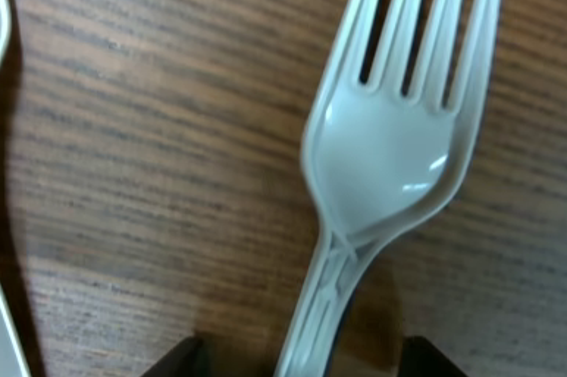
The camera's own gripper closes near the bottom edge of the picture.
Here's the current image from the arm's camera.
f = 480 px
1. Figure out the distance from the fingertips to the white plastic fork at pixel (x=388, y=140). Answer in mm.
Approximately 46 mm
